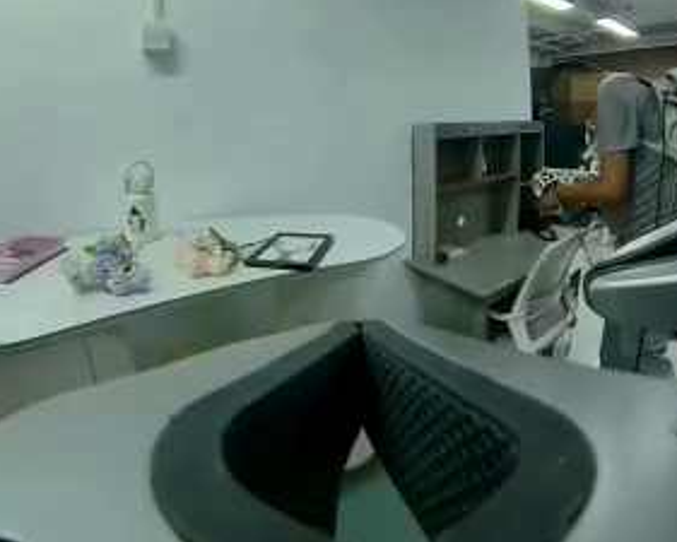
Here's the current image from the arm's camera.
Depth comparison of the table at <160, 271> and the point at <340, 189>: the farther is the point at <340, 189>.
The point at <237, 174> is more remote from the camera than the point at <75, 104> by 29.9 cm.
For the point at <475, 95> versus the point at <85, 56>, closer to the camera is the point at <85, 56>.
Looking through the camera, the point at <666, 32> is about 307.3 cm away.
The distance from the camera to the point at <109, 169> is 95.3 cm.
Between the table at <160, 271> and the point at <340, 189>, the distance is 75.9 cm.
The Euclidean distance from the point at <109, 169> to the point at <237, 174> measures 39.4 cm.
